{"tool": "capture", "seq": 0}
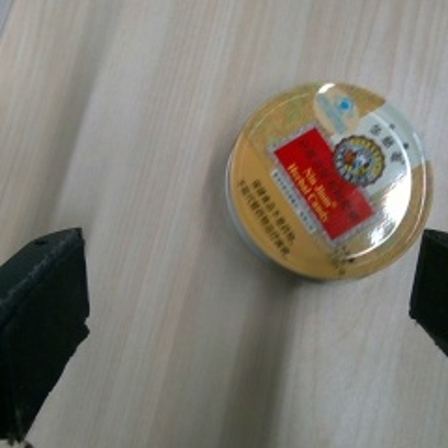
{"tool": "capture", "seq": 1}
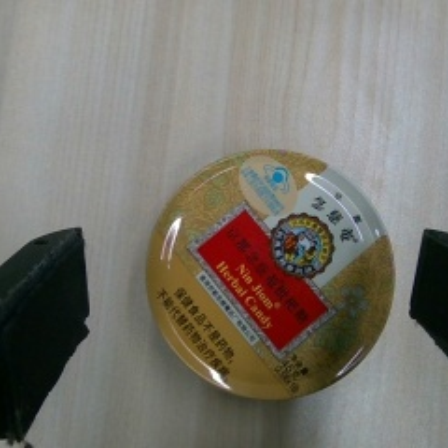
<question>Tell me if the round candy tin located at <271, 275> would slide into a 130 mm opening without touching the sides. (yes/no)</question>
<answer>Yes.</answer>
